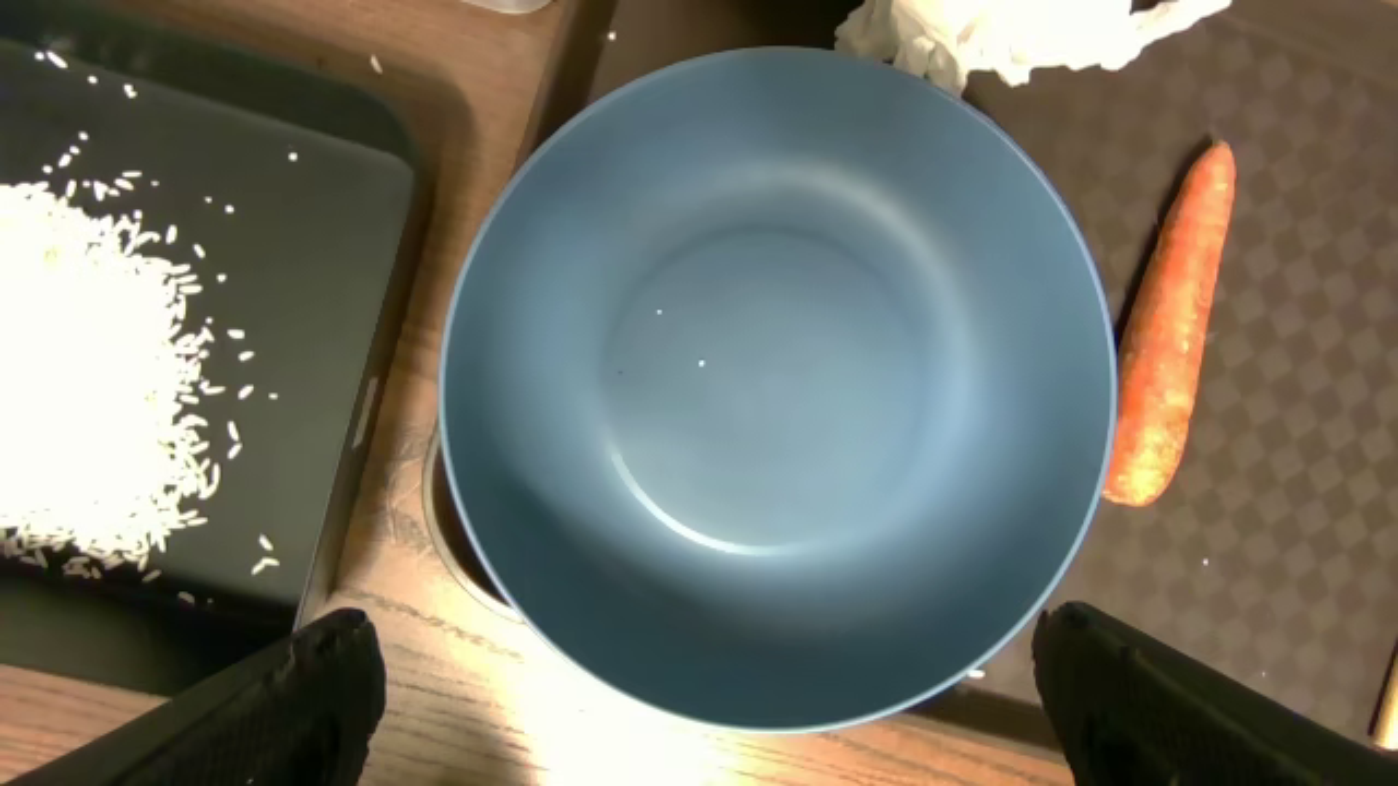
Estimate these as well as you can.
Question: What would you say the width of the large dark-blue bowl seen at 778,370 is, in inches? Reply in plain English.
Answer: It's about 7.8 inches across.

Question: Give the true size of the carrot seen at 1163,348 along its longest axis. (in inches) Reply in plain English.
Answer: That's around 5.0 inches.

Question: please estimate depth for the large dark-blue bowl seen at 778,370
(in inches) Reply in plain English.
Answer: The large dark-blue bowl seen at 778,370 sits about 9.9 inches away.

Question: Where along the depth axis is the white tissue seen at 944,40, counting from the camera, in inches? Reply in plain English.
Answer: Estimated at 9.2 inches.

